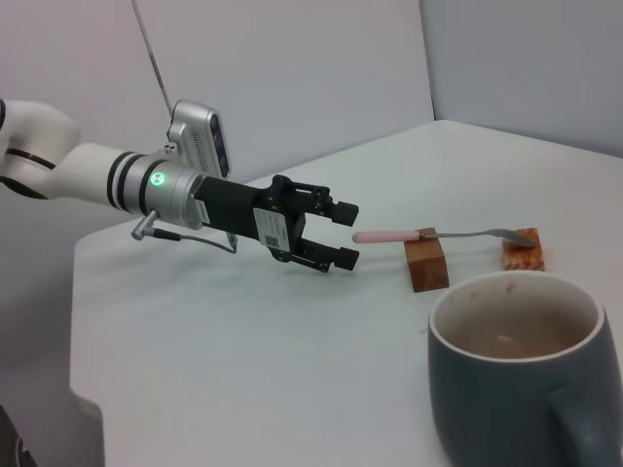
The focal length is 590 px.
- farther from lens, the spot at pixel <402, 312> or the spot at pixel <63, 70>: the spot at pixel <63, 70>
- farther from lens, the spot at pixel <591, 175> or the spot at pixel <507, 58>: the spot at pixel <507, 58>
- farther from lens, the spot at pixel <384, 163> or the spot at pixel <487, 262>: the spot at pixel <384, 163>
- the spot at pixel <514, 28> camera range: 29.2 in
- 3D dist the spot at pixel <591, 175> to the spot at pixel <402, 312>: 11.9 in
